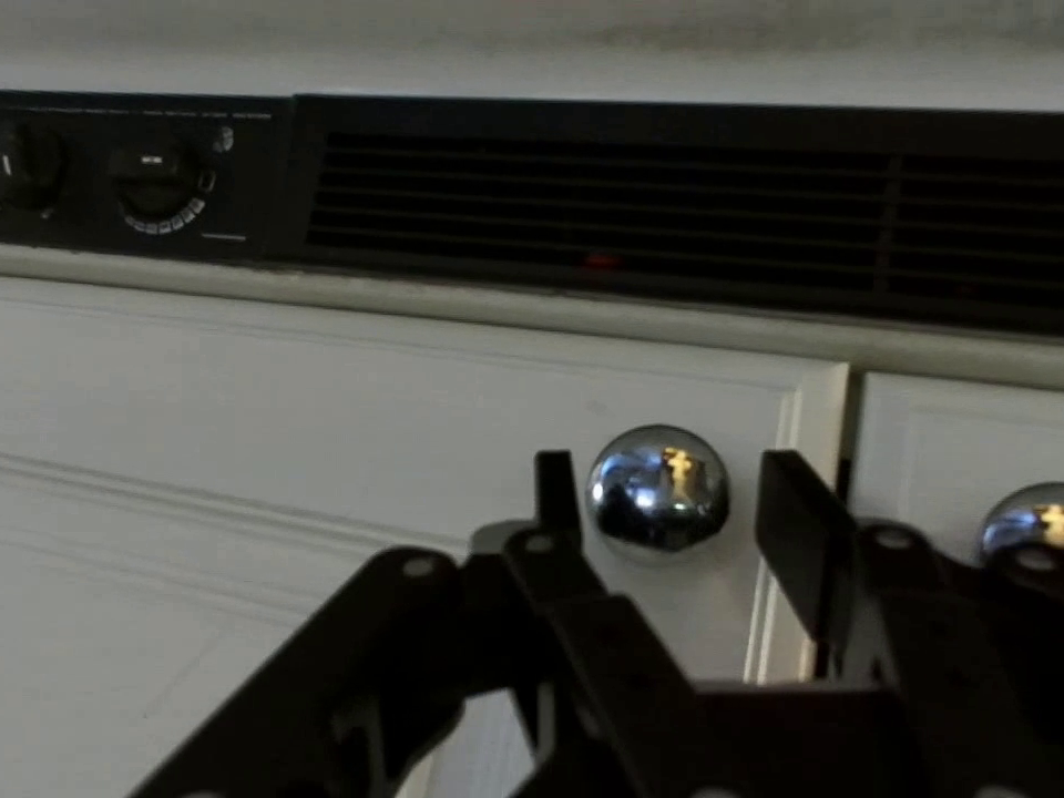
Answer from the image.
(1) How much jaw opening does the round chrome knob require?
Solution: About 3.1 centimeters across.
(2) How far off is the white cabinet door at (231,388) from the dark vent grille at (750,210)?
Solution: approx 15.2 centimeters
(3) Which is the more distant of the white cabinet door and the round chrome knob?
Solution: The white cabinet door.
